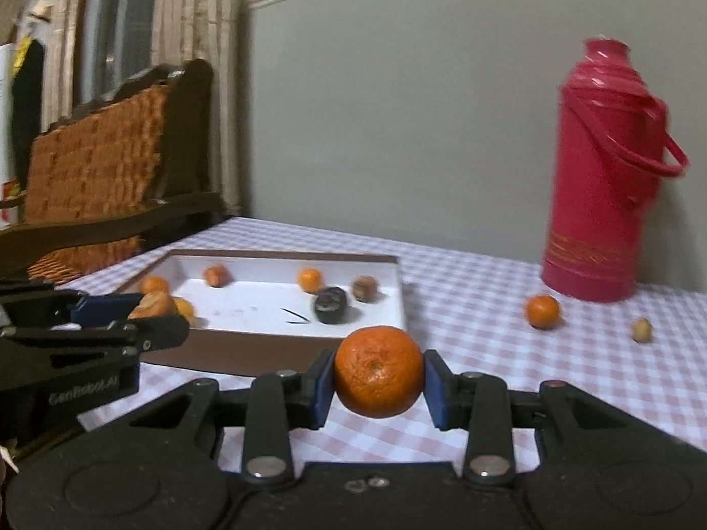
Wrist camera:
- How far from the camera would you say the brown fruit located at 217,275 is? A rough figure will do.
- 473 mm
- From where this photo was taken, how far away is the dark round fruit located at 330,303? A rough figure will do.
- 402 mm
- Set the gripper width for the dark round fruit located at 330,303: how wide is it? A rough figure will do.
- 38 mm
